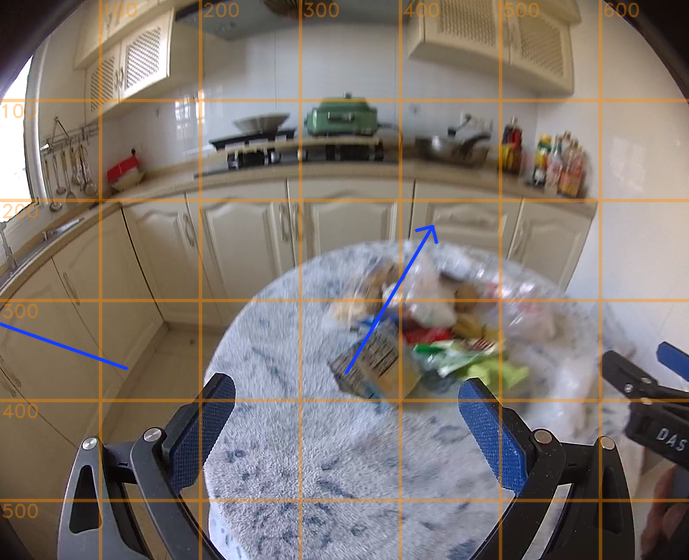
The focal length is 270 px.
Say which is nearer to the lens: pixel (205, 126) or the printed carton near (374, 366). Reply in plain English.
Closer: the printed carton near (374, 366)

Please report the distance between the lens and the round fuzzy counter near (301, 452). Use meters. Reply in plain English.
Maybe 0.205 m.

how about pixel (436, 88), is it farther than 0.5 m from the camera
yes

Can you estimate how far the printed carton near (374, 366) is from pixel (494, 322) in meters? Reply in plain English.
They're about 0.205 m apart.

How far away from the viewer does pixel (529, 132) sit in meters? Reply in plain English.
Approximately 0.985 m.

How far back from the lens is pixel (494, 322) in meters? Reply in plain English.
The camera is 0.330 m from pixel (494, 322).

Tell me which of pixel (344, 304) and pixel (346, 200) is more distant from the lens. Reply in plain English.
Looks like pixel (346, 200).

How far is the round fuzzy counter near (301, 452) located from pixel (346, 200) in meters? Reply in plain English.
Somewhere around 0.759 m.

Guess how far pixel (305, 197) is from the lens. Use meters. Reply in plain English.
Roughly 0.818 m from the viewpoint.

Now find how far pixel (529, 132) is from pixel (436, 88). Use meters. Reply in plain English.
Roughly 0.568 m in a straight line.

